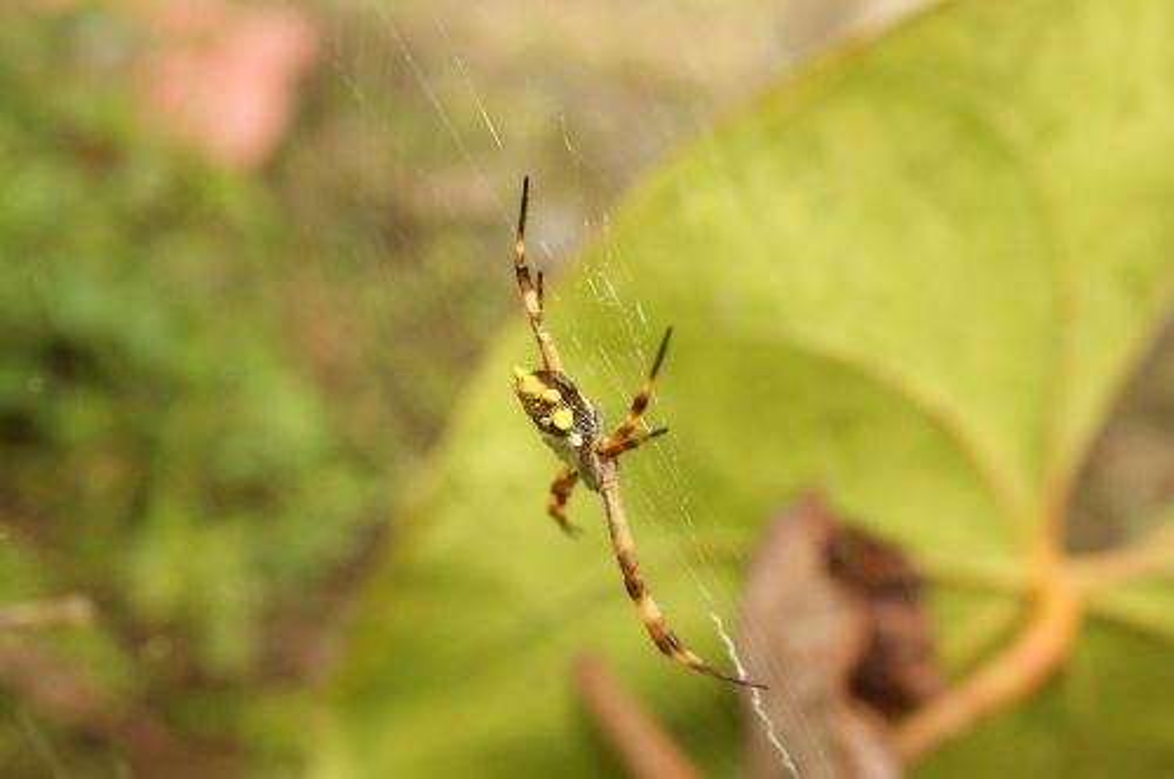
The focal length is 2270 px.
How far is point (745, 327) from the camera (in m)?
0.236
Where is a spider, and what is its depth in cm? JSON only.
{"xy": [590, 449], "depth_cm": 20.3}
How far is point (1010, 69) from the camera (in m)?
0.223
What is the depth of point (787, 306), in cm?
23.4
